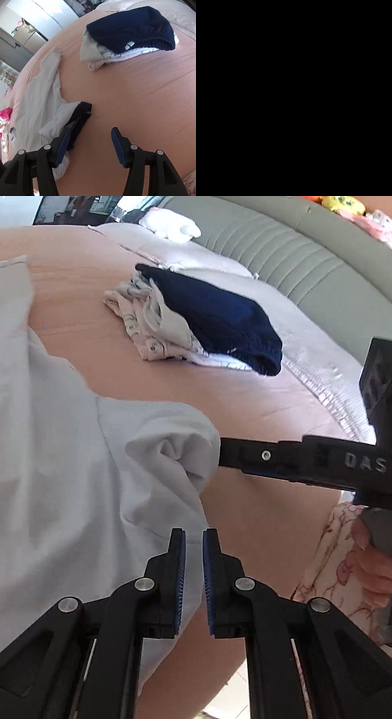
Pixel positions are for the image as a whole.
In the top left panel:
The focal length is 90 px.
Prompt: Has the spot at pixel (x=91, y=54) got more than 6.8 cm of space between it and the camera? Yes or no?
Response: Yes

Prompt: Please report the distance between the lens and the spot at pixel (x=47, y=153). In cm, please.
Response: Around 5.9 cm.

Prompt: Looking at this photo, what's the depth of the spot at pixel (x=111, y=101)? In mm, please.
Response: It's roughly 133 mm from the lens.

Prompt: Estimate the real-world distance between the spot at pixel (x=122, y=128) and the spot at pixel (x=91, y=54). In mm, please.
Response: Just about 134 mm.

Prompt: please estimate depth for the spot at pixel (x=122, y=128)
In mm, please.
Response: 112 mm or so.

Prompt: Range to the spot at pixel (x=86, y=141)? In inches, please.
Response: 4.9 in, roughly.

